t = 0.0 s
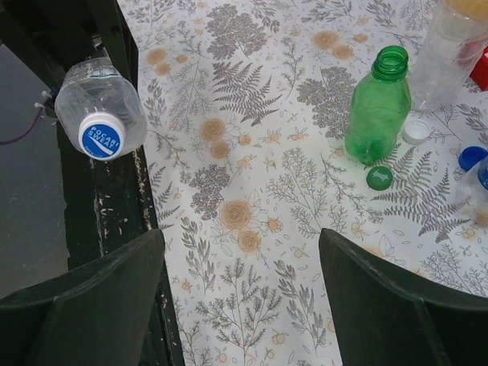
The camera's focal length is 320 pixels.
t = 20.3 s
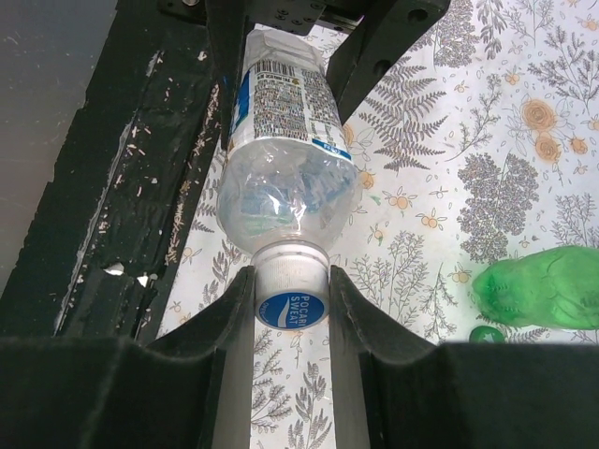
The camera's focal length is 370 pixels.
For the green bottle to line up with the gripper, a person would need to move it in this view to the left.
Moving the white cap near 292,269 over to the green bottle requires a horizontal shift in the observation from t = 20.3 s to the right.
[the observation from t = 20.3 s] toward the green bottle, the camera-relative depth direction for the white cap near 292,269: farther
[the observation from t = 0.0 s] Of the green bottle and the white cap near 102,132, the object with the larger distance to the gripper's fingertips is the green bottle.
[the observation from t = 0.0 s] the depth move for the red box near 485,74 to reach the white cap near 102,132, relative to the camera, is closer
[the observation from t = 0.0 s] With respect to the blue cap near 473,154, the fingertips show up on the left side of the frame.
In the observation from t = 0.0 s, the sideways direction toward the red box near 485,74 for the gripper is right.
